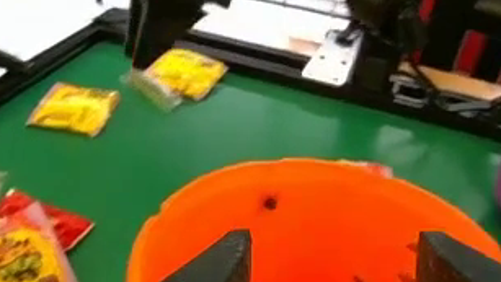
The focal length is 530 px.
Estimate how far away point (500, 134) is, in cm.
61.8
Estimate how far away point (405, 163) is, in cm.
55.8
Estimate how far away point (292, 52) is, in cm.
71.4
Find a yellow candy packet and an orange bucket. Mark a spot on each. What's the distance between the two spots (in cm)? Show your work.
Yellow candy packet: pixel (75, 108), depth ≈ 54.2 cm
Orange bucket: pixel (333, 217), depth ≈ 30.3 cm
Gap in the image plane ≈ 25.1 cm
Depth gap = 54.2 - 30.3 = 23.9 cm
Distance = sqrt(gap in the image plane^2 + depth gap^2) = sqrt(25.1^2 + 23.9^2) = 34.7 cm
